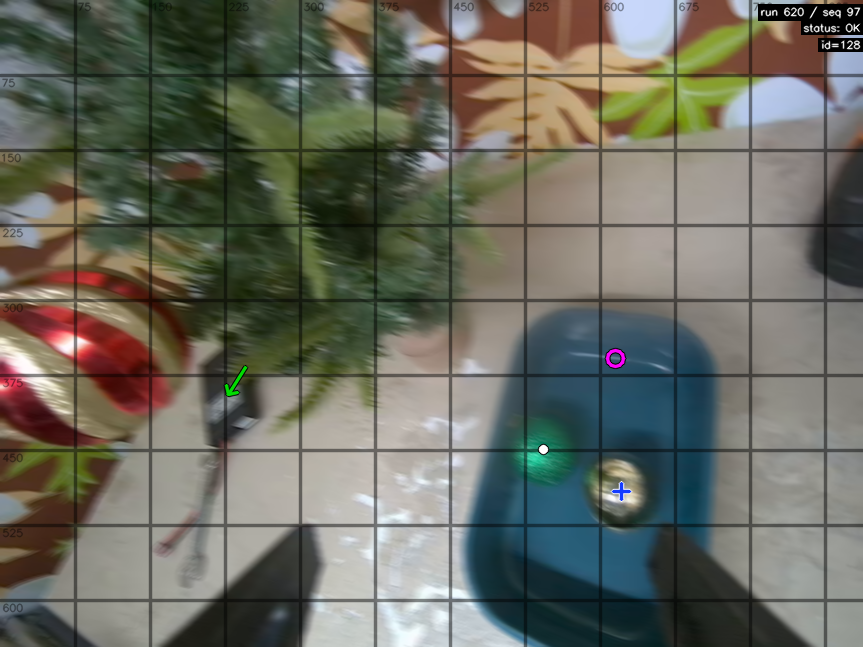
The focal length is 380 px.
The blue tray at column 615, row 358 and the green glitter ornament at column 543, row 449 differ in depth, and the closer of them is the green glitter ornament.
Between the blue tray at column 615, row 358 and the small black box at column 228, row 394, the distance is 51.8 cm.
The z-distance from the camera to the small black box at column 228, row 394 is 52.9 cm.
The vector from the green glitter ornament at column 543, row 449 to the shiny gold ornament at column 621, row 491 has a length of 6.5 cm.
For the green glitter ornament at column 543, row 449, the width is 5.4 cm.
